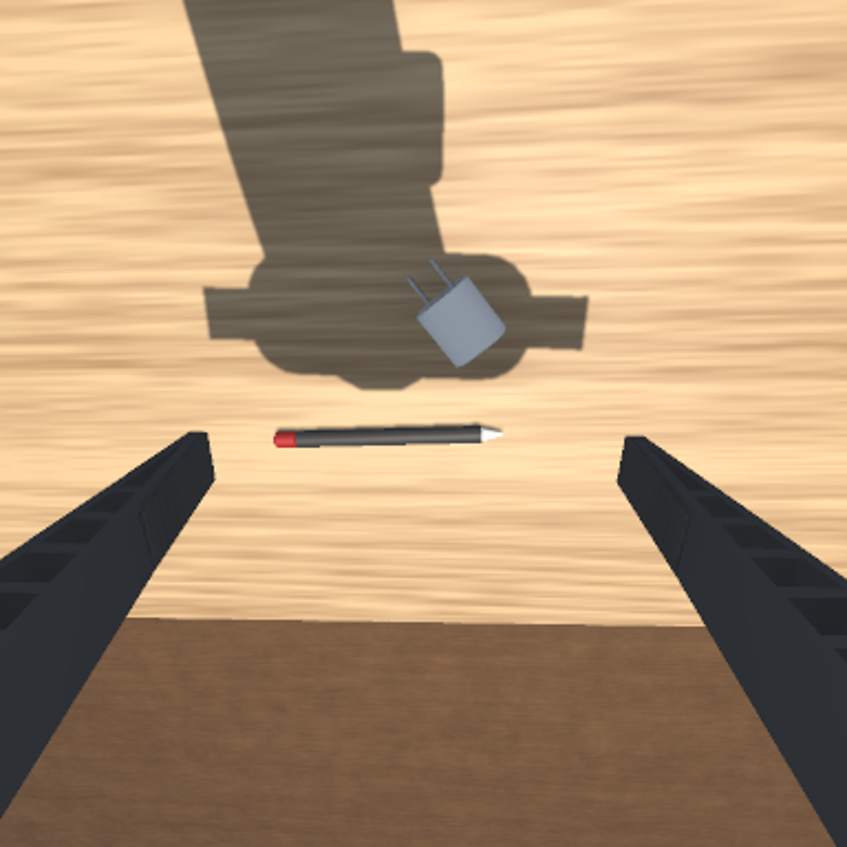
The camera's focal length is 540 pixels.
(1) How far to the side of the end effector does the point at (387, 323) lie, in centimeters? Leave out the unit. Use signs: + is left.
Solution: +1.5
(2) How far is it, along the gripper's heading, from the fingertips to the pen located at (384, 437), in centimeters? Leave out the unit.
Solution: 12.1
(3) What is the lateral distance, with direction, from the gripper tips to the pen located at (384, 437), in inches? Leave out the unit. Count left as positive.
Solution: +0.7
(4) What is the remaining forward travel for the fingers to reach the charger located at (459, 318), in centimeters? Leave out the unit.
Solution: 10.9
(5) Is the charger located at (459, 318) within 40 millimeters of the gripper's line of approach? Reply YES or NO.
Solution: YES
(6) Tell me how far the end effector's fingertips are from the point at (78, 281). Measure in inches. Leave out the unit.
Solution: 8.6
